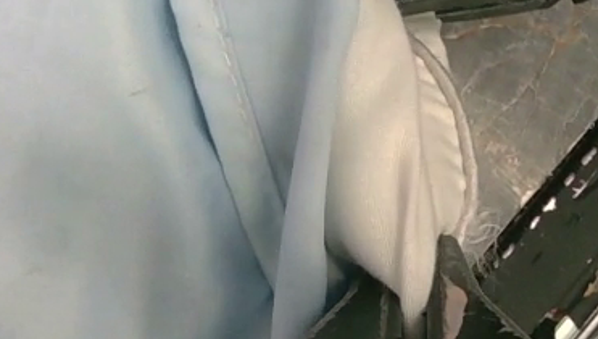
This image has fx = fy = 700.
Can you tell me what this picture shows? It's a close-up of pale blue and whitish fabric hanging in folds, with dark gripper-like parts beside it and a grey, marble-patterned surface behind.
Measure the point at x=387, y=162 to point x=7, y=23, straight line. Approximately 4.5 inches
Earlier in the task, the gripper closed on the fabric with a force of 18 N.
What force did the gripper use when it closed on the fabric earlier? 18 N.
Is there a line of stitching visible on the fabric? Yes, a line of stitching runs along a fold of the fabric.
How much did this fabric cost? The photo can't tell me that.
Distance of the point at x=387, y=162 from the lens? Approximately 4.7 inches
